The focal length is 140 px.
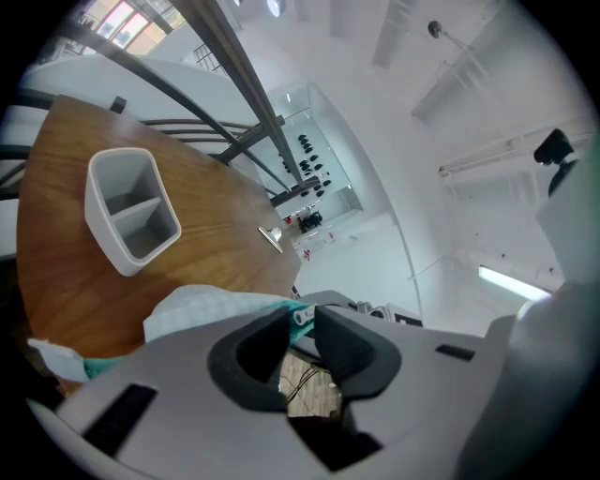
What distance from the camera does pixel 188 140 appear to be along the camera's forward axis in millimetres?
1507

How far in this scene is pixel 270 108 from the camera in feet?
1.549

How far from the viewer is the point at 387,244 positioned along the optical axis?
2116mm

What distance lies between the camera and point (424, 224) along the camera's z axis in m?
1.953

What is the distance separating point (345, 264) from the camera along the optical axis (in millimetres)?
2237

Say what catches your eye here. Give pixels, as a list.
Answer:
- pouch (217, 307)

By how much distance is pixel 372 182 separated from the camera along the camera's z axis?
346.2 cm

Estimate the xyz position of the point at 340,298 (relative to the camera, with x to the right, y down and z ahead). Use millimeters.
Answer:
(53, 79, 173)

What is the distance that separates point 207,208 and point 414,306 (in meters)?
3.473

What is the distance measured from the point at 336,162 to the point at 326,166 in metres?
0.301

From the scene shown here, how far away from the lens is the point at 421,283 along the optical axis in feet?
6.861

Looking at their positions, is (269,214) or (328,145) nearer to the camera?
(269,214)

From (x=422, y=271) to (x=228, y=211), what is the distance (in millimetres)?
3021

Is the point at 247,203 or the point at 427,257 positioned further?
the point at 427,257

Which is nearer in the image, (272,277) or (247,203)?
(272,277)

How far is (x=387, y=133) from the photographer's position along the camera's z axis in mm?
1811

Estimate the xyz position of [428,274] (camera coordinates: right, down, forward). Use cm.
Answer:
(239.1, 67.4, 205.3)

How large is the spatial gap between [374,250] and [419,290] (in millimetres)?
1295
